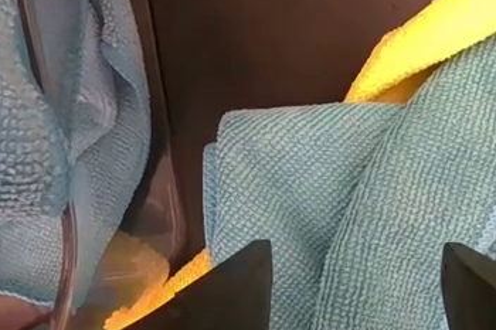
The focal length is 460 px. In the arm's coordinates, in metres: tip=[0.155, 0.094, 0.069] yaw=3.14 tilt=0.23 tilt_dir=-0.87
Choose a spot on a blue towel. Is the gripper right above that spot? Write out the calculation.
Blue towel: pixel (431, 206)
Going straight down, the gripper lands at: (366, 236)
Gap right in the image ≈ 0.018 m
Gap up in the image ≈ 0.007 m
Image right, in the arm's axes = (cos(yaw), sin(yaw)) = (cos(3.14), sin(3.14)) = (-1.000, 0.002)
Image up, in the arm's axes = (-sin(yaw), cos(yaw)) = (-0.002, -1.000)
Move = gap right × image right + gap up × image up = 0.018 × (-1.000, 0.002) + 0.007 × (-0.002, -1.000) = (-0.018, -0.007) m
New position = tip + move = (0.155, 0.094) + (-0.018, -0.007) = (0.137, 0.087) m
Length of the move = √((-0.018)² + (-0.007)²) = 0.019 m
Lined up (within 0.02 m)? 0.019 < 0.02, so yes
